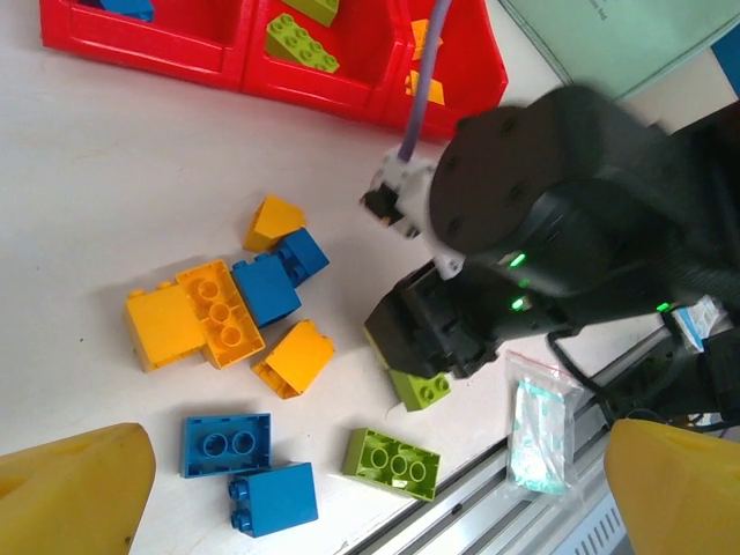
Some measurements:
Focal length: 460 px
[request] How far does the flat green brick at 391,463 sit from the blue brick at 278,278?
(A) 0.265 m (B) 0.080 m (C) 0.145 m (D) 0.044 m
[reply] (C)
[request] Measure longest side of the flat green brick at 391,463.
(A) 0.069 m (B) 0.120 m
[reply] (A)
[request] Ignore everything else; how wide is the flat green brick at 391,463?
(A) 0.031 m (B) 0.020 m (C) 0.048 m
[reply] (A)
